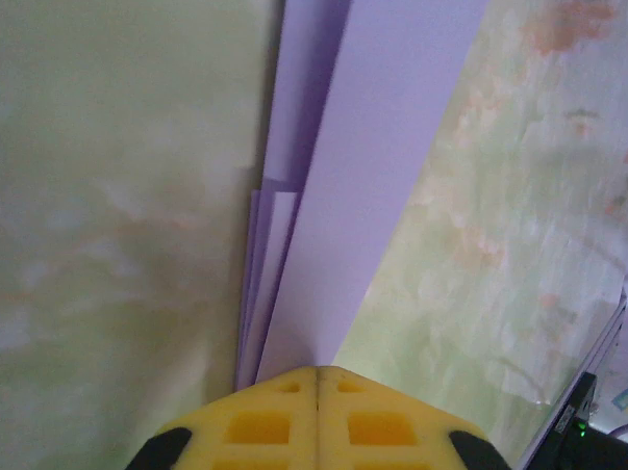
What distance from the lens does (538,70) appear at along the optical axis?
16.8cm

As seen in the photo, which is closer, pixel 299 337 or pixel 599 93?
pixel 299 337

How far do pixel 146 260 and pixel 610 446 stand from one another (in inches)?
16.06

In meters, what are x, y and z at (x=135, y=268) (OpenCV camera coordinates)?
(-0.027, 0.005, 0.062)

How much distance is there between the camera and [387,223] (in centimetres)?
8.6

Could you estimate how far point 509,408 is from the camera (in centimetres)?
23.2

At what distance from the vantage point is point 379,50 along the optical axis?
2.78 inches

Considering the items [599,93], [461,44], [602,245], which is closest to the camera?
[461,44]

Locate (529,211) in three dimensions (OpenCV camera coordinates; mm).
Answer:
(102, -11, 192)

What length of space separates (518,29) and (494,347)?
13.6cm

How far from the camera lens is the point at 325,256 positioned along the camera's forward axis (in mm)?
79

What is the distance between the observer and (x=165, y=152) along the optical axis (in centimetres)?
6.2

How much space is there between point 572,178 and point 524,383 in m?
0.126

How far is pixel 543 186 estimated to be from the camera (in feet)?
0.658

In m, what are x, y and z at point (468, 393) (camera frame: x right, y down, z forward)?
(0.067, 0.069, 0.178)

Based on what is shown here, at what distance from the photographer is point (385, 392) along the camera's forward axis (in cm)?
7.7

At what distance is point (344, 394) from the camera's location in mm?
76

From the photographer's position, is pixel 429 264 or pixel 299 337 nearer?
pixel 299 337

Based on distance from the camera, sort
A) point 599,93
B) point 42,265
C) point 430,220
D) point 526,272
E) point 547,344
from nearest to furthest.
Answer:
point 42,265, point 430,220, point 526,272, point 599,93, point 547,344

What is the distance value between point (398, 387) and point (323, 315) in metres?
0.061

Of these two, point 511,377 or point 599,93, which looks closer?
point 511,377

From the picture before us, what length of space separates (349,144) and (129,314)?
0.152 ft
